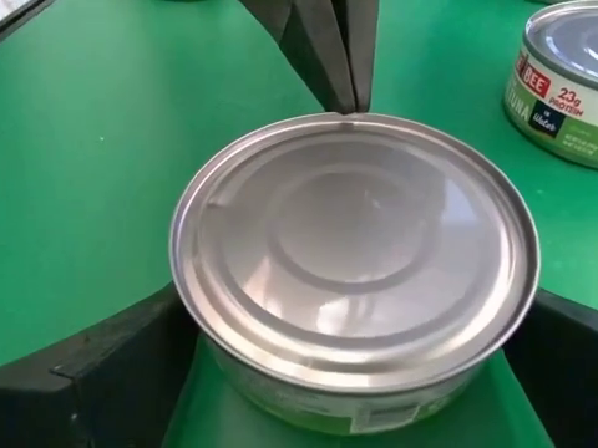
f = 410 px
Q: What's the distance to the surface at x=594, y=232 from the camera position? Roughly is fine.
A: 14 centimetres
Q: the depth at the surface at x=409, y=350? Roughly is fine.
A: 7 centimetres
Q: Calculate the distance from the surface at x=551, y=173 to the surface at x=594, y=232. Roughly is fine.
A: 3 centimetres
